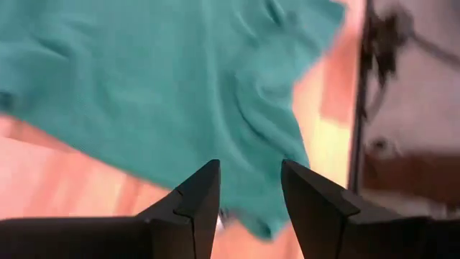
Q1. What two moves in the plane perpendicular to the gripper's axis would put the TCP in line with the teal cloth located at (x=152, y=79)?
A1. 8.6 cm left, then 2.7 cm up

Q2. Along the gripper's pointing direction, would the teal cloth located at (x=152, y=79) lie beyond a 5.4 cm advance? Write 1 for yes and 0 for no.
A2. 1

